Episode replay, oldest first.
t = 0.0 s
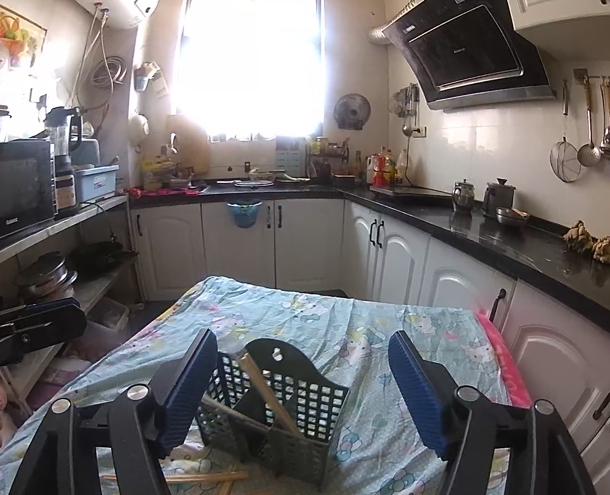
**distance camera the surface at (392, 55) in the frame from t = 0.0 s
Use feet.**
6.4ft

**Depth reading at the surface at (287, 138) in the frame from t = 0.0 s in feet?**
6.8ft

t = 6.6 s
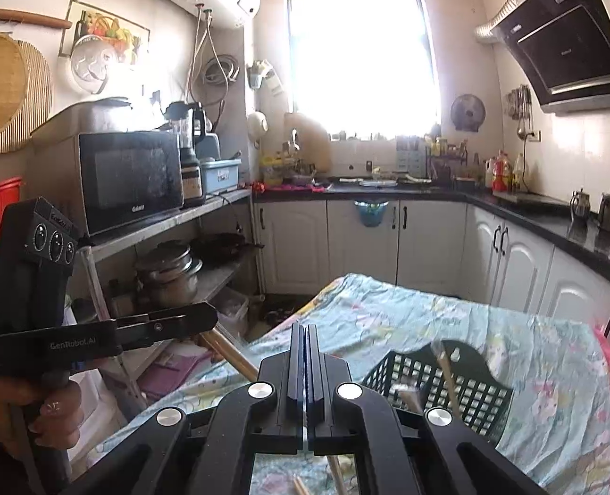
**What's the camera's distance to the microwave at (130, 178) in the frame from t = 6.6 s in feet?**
2.3ft

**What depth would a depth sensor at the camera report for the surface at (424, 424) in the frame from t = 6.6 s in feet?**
0.2ft

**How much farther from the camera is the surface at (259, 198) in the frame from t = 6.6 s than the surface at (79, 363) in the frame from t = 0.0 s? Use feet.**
3.0ft

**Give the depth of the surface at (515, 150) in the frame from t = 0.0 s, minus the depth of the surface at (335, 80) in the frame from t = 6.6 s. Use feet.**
-3.1ft

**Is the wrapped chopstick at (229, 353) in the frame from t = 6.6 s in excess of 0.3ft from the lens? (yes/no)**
Yes

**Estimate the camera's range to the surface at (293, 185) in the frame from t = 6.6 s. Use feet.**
5.7ft

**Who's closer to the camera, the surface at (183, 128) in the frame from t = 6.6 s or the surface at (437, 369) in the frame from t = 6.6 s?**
The surface at (437, 369) in the frame from t = 6.6 s

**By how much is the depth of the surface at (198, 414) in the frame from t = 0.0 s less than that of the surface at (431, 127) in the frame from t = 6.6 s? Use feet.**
5.3ft

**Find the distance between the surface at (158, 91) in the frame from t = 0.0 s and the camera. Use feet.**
5.6ft

